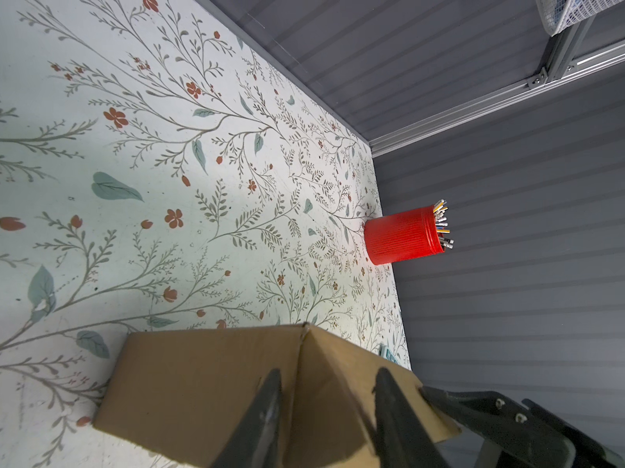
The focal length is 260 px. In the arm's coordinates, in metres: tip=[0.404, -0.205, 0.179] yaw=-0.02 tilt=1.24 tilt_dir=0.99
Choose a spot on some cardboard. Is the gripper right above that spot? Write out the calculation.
Cardboard: pixel (188, 377)
Where the gripper would land: (318, 386)
Error right in the image ≈ 0.000 m
Error up in the image ≈ 0.003 m
Image right, in the arm's axes = (cos(yaw), sin(yaw)) = (cos(-0.02), sin(-0.02)) = (1.000, -0.020)
Image up, in the arm's axes = (-sin(yaw), cos(yaw)) = (0.020, 1.000)
Move = error right × image right + error up × image up = 0.000 × (1.000, -0.020) + 0.003 × (0.020, 1.000) = (0.000, 0.003) m
Target = tip + move = (0.404, -0.205) + (0.000, 0.003) = (0.404, -0.202) m
Length of the move = √(0.000² + 0.003²) = 0.003 m
Lined up (within 0.02 m)? 0.003 < 0.02, so yes
